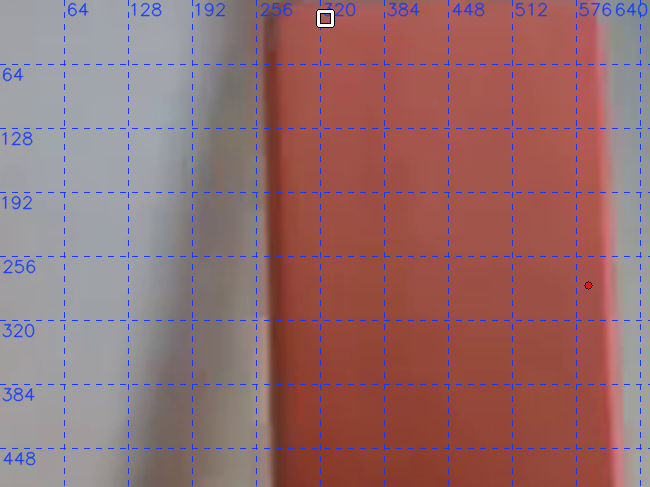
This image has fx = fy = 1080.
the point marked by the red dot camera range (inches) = 4
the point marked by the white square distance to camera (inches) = 4
